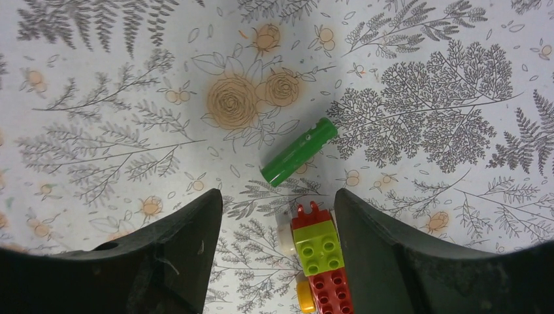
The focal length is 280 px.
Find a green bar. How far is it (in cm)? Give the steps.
Pixel: (304, 147)
Endpoints: (266, 180), (332, 124)
Apparent size = √((332 - 266)² + (180 - 124)²) = 87 px
Actual size ≈ 6.8 cm
Distance from the camera = focal length · actual size / apparent size = 280 · 6.8 / 87 = 21.9 cm
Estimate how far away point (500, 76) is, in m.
0.225
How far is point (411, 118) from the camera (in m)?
0.233
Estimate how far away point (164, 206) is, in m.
0.250
